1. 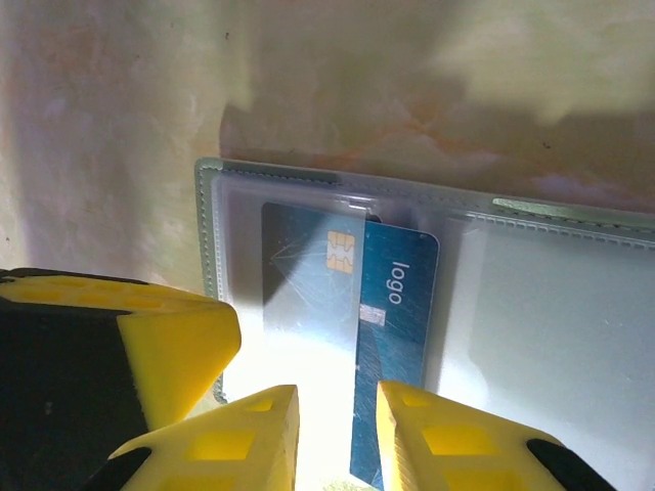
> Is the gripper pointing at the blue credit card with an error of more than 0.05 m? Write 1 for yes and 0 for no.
0
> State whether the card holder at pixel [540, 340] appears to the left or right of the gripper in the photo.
right
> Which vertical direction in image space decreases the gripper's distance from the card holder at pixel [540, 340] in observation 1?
up
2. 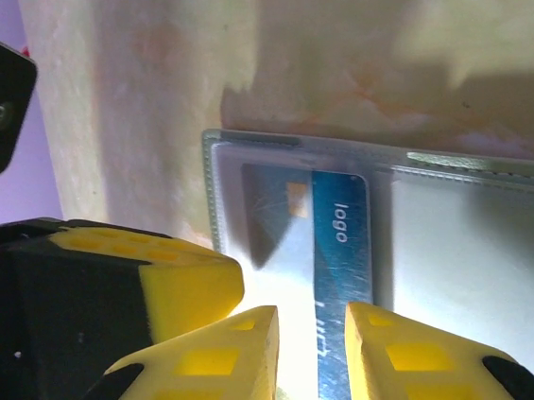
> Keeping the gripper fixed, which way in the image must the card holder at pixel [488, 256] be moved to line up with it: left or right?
left
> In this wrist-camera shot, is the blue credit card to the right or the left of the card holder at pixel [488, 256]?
left
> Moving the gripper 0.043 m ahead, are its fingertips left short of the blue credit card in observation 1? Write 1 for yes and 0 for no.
0
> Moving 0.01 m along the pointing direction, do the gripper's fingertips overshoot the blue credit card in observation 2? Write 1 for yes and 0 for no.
0
